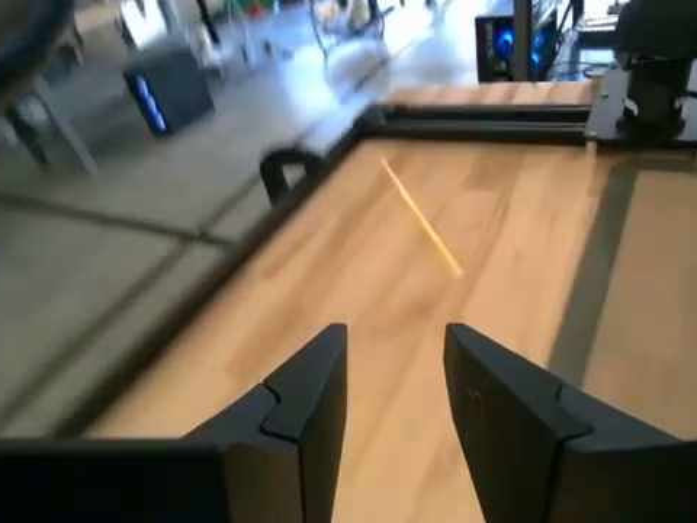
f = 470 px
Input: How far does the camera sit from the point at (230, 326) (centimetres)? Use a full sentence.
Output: From the viewpoint of this photo, the point at (230, 326) is 45.8 centimetres away.
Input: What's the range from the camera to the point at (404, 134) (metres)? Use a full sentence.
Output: Along the camera's viewing axis, the point at (404, 134) is 0.668 metres out.
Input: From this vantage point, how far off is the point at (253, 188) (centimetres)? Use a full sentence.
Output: In this image, the depth of the point at (253, 188) is roughly 254.5 centimetres.
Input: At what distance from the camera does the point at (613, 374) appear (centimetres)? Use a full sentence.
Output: In this image, the depth of the point at (613, 374) is roughly 32.5 centimetres.
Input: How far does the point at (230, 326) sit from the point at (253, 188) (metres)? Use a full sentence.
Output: The point at (230, 326) lies at a distance from the point at (253, 188) of about 2.172 metres.
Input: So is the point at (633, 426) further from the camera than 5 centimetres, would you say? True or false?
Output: true
